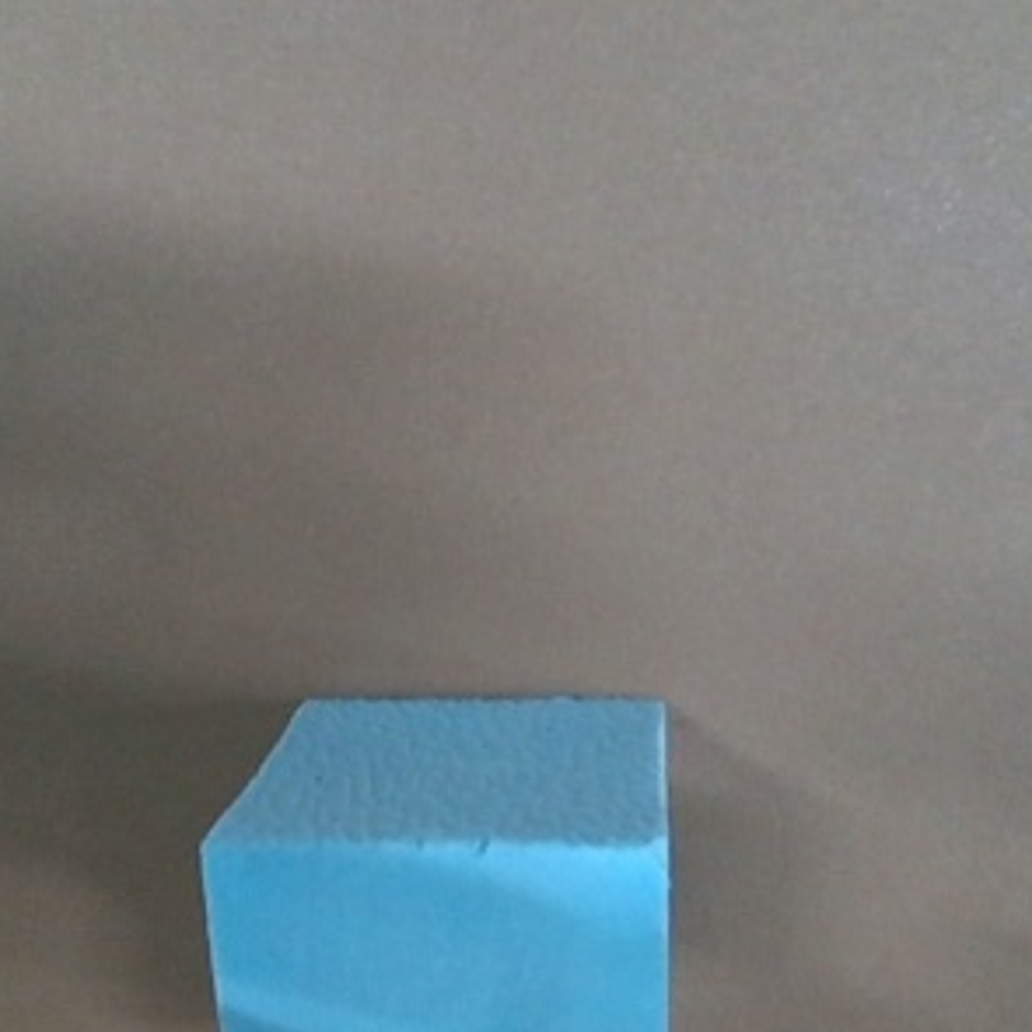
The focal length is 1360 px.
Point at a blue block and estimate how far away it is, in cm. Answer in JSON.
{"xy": [442, 869], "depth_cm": 15.3}
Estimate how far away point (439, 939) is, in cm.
15.4
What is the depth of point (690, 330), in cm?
20.3
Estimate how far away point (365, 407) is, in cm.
21.1
